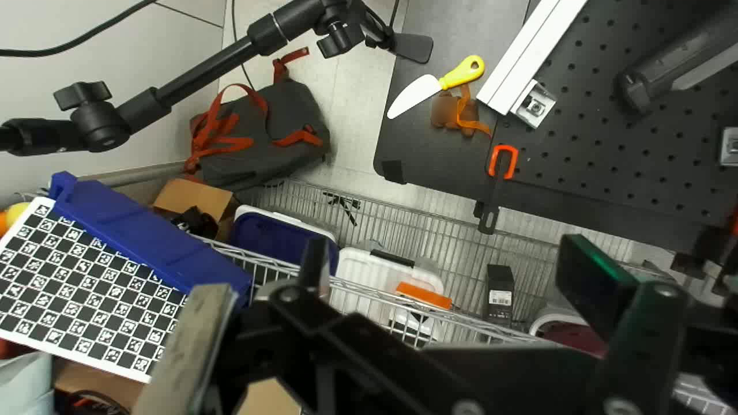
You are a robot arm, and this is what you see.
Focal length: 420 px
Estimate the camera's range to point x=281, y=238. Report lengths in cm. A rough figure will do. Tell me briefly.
The camera is separated from point x=281, y=238 by 118 cm.

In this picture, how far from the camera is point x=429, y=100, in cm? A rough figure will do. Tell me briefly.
Point x=429, y=100 appears at a camera distance of 54 cm.

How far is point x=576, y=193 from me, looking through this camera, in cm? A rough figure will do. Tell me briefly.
Point x=576, y=193 appears at a camera distance of 51 cm.

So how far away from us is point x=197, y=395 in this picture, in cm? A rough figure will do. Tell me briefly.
Measured from the camera, point x=197, y=395 is 8 cm away.

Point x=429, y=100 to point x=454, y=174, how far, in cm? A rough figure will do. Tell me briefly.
A string stretched from point x=429, y=100 to point x=454, y=174 would measure 10 cm.

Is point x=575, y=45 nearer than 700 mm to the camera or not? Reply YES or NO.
YES

